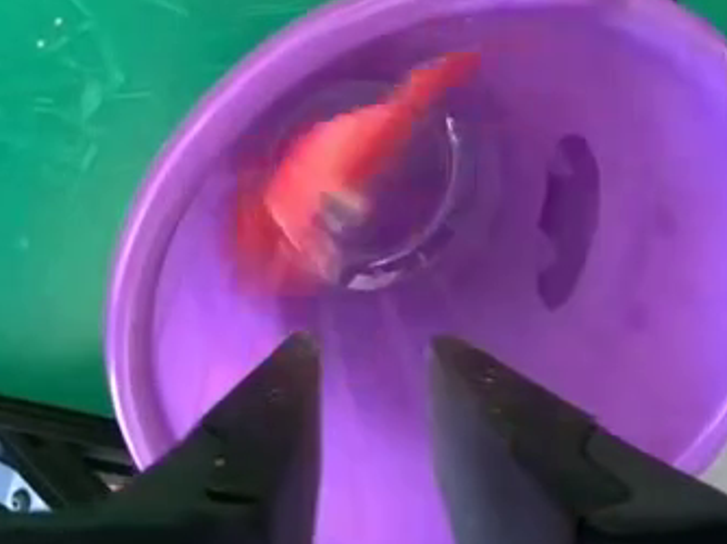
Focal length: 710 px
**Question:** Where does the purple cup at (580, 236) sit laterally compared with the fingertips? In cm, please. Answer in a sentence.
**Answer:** Measured sideways from the fingers, the position of the purple cup at (580, 236) is 7.4 cm right.

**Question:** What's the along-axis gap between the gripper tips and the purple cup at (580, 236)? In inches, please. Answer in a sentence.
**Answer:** The gripper's remaining advance to be level with the purple cup at (580, 236) is 4.5 in.

